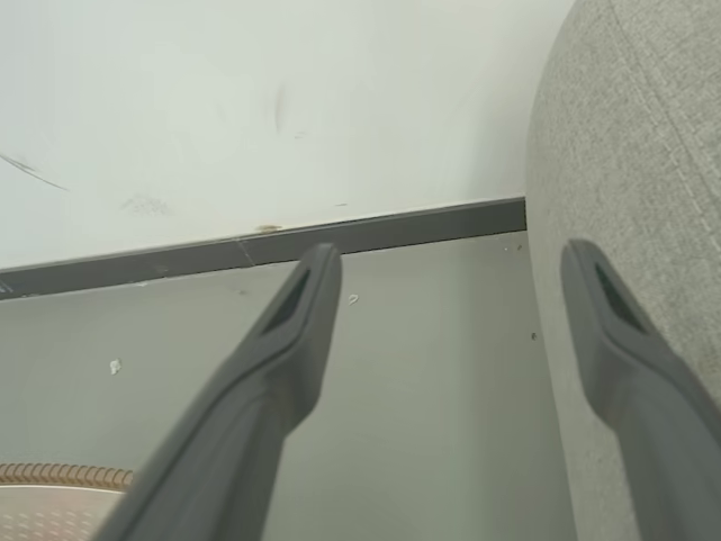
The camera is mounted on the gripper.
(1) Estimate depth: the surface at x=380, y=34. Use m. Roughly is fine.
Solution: 0.41 m.
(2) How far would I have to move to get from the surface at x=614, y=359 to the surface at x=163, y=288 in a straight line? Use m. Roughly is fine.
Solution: 0.63 m.
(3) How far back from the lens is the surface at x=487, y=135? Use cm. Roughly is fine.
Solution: 48 cm.
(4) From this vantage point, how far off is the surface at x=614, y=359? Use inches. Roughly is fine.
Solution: 3 in.
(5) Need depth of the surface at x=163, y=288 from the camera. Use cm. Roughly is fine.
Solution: 65 cm.
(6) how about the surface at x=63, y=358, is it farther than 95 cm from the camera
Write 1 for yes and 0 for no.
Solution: 0
